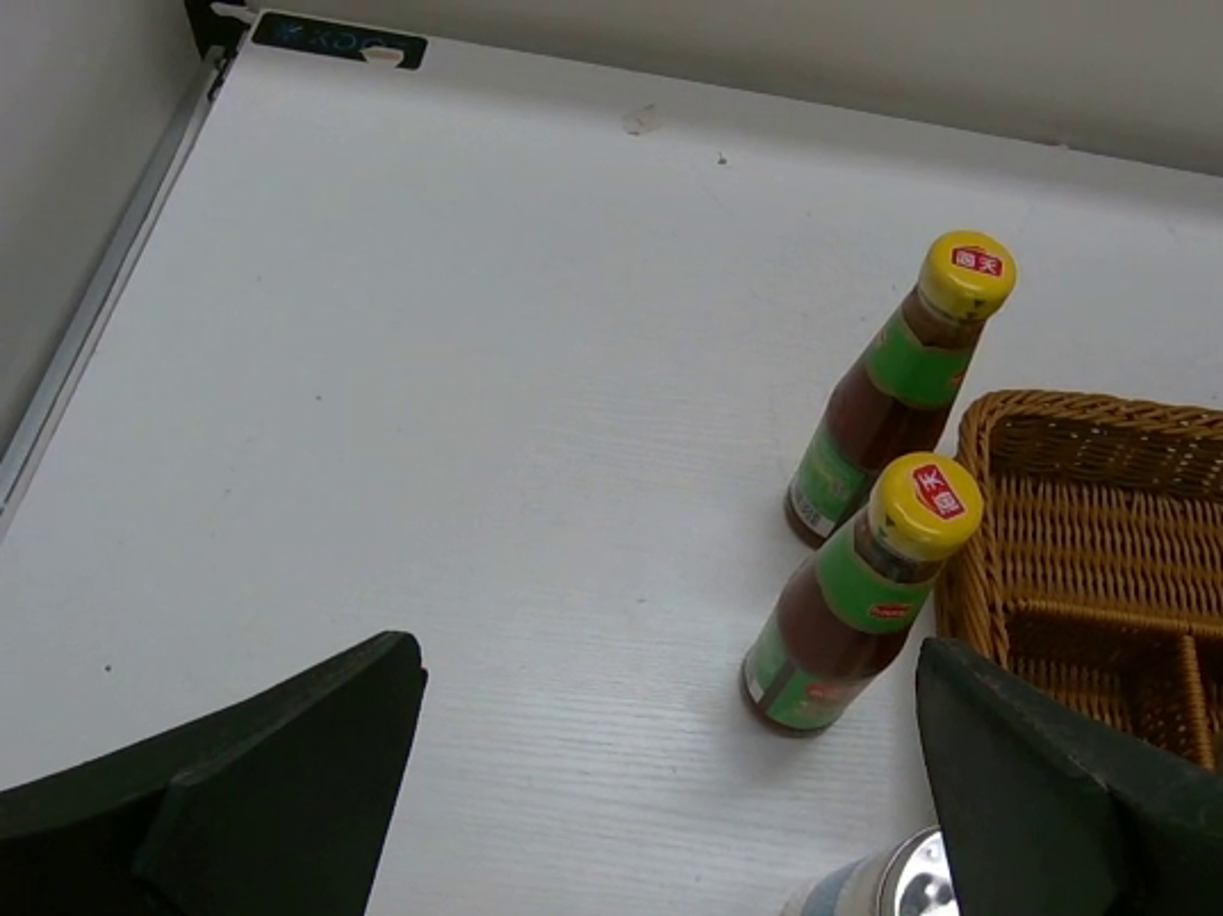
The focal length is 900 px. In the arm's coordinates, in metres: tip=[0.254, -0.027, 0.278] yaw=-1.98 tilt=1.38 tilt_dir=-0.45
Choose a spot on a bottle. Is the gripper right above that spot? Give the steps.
Bottle: at (887, 411)
Spot straight below the gripper: (582, 888)
Error right in the image ≈ 0.110 m
Error up in the image ≈ 0.174 m
Image right, in the arm's axes = (cos(yaw), sin(yaw)) = (cos(-1.98), sin(-1.98)) = (-0.398, -0.917)
Image up, in the arm's axes = (-sin(yaw), cos(yaw)) = (0.917, -0.398)
Move = error right × image right + error up × image up = 0.110 × (-0.398, -0.917) + 0.174 × (0.917, -0.398) = (0.116, -0.170) m
Goal = tip + move = (0.254, -0.027) + (0.116, -0.170) = (0.370, -0.197) m
Length of the move = √(0.116² + (-0.170)²) = 0.206 m
Lined up (within 0.02 m)? 0.206 ≥ 0.02, so no
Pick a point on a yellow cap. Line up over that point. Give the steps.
Yellow cap: at (928, 506)
Spot straight below the gripper: (582, 888)
Error right in the image ≈ 0.090 m
Error up in the image ≈ 0.085 m
Image right, in the arm's axes = (cos(yaw), sin(yaw)) = (cos(-1.98), sin(-1.98)) = (-0.398, -0.917)
Image up, in the arm's axes = (-sin(yaw), cos(yaw)) = (0.917, -0.398)
Move = error right × image right + error up × image up = 0.090 × (-0.398, -0.917) + 0.085 × (0.917, -0.398) = (0.042, -0.116) m
Goal = tip + move = (0.254, -0.027) + (0.042, -0.116) = (0.296, -0.143) m
Length of the move = √(0.042² + (-0.116)²) = 0.123 m
Lined up before moving (within 0.02 m)? 0.123 ≥ 0.02, so no
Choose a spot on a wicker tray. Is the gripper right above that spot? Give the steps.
Wicker tray: at (1180, 568)
Spot straight below the gripper: (582, 888)
Error right in the image ≈ 0.317 m
Error up in the image ≈ 0.171 m
Image right, in the arm's axes = (cos(yaw), sin(yaw)) = (cos(-1.98), sin(-1.98)) = (-0.398, -0.917)
Image up, in the arm's axes = (-sin(yaw), cos(yaw)) = (0.917, -0.398)
Move = error right × image right + error up × image up = 0.317 × (-0.398, -0.917) + 0.171 × (0.917, -0.398) = (0.031, -0.359) m
Goal = tip + move = (0.254, -0.027) + (0.031, -0.359) = (0.285, -0.386) m
Length of the move = √(0.031² + (-0.359)²) = 0.360 m
Lined up (within 0.02 m)? 0.360 ≥ 0.02, so no
